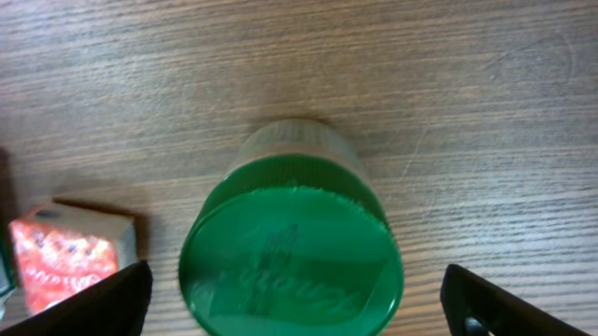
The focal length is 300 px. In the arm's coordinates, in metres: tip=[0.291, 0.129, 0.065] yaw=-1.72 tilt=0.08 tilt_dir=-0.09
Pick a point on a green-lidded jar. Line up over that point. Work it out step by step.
Green-lidded jar: pixel (291, 267)
Spot straight below the gripper: (295, 278)
Offset right in the image: about 0.000 m
Offset up in the image: about 0.010 m
Image right, in the arm's axes = (cos(yaw), sin(yaw)) = (cos(-1.72), sin(-1.72)) = (-0.149, -0.989)
Image up, in the arm's axes = (-sin(yaw), cos(yaw)) = (0.989, -0.149)
Move = offset right * image right + offset up * image up = 0.000 * (-0.149, -0.989) + 0.010 * (0.989, -0.149) = (0.010, -0.001) m
New position = tip + move = (0.291, 0.129) + (0.010, -0.001) = (0.301, 0.128) m
Distance to move = sqrt(0.010^2 + (-0.001)^2) = 0.010 m
Lined up before moving (within 0.02 m)? 0.010 < 0.02, so yes
